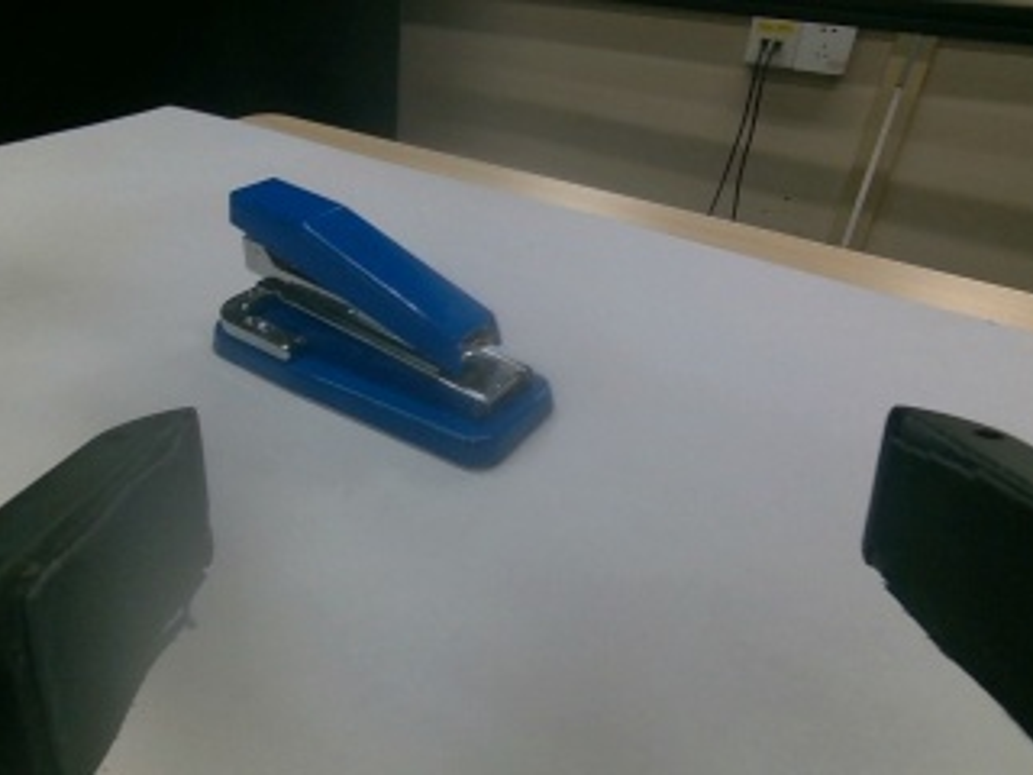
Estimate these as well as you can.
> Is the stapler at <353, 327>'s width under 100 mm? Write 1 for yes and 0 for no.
1
